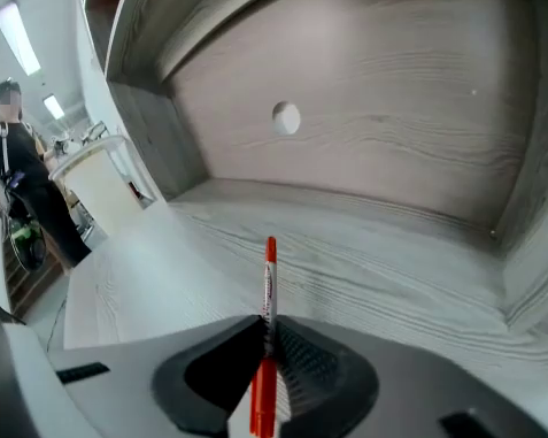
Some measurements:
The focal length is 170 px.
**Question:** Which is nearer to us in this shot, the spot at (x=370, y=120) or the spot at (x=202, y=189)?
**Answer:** the spot at (x=370, y=120)

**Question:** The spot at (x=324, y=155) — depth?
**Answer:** approx. 0.219 meters

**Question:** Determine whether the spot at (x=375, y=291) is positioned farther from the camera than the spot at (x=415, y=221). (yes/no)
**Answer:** no

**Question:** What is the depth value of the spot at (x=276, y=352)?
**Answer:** approx. 0.090 meters

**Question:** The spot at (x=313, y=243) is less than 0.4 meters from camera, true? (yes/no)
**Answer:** yes

